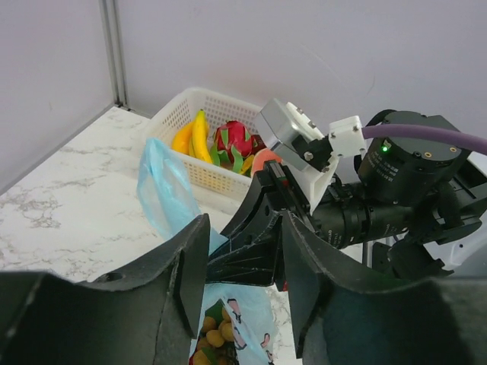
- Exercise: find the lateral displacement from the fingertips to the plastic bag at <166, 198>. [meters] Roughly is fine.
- 0.06m to the left, approximately.
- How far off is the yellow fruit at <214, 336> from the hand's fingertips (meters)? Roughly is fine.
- roughly 0.30m
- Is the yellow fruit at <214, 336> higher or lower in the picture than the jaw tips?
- The yellow fruit at <214, 336> is lower in the picture.
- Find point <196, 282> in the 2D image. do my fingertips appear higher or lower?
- The fingertips are higher in the 2D image.
